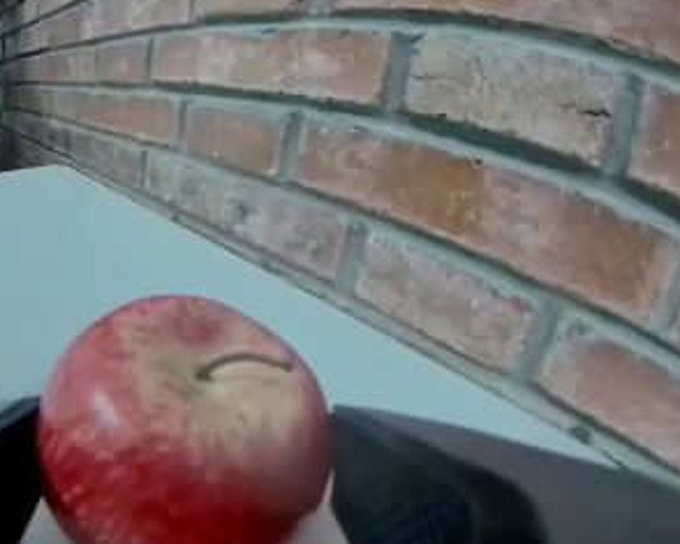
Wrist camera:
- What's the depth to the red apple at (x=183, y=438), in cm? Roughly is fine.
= 6
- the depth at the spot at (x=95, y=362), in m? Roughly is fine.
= 0.06
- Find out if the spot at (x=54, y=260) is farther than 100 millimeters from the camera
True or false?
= True.
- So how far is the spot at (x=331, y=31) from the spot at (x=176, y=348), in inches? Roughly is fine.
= 8
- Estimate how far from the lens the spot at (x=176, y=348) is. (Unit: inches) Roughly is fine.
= 3
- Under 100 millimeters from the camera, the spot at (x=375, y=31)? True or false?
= False.
